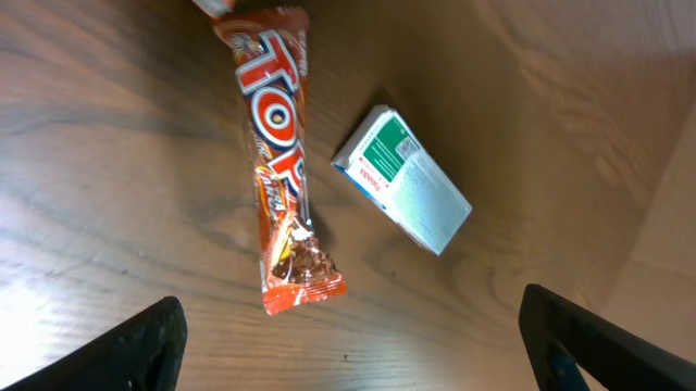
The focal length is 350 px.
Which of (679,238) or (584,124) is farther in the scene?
(679,238)

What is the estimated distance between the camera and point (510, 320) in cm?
43.5

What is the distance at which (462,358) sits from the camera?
0.393 meters

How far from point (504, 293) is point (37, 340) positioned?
41.5 cm

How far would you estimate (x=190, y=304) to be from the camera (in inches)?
8.35

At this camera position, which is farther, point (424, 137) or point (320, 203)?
point (424, 137)

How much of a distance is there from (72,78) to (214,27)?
6.9 cm

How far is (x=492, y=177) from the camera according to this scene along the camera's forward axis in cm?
34.3

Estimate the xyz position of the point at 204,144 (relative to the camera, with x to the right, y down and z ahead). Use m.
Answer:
(-0.078, -0.027, 0.195)

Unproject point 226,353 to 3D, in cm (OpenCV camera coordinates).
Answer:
(-7.8, 10.6, 23.3)

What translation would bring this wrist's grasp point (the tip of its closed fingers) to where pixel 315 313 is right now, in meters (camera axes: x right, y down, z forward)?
(-0.022, 0.055, 0.170)

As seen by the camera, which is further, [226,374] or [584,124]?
[584,124]

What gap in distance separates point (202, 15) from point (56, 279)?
0.152m

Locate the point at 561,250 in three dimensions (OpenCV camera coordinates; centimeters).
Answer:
(28.7, 7.5, 46.4)

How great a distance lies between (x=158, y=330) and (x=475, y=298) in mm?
357

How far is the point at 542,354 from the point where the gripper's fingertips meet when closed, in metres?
0.051

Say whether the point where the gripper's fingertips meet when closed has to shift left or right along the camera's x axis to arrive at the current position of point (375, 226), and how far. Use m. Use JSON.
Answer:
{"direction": "right", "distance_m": 0.024}

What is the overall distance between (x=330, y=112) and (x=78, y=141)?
0.450 feet

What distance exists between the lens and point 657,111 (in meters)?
0.536

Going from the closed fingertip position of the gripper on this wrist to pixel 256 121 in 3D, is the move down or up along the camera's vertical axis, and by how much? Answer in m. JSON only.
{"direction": "up", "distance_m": 0.073}

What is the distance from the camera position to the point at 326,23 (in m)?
0.217

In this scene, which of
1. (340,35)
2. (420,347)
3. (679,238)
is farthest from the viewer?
(679,238)

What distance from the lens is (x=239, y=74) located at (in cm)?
17.9

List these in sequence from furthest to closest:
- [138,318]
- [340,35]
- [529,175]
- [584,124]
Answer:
[584,124]
[529,175]
[340,35]
[138,318]

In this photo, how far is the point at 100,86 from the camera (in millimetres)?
165

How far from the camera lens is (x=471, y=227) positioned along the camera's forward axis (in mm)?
344

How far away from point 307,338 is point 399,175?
0.141 m
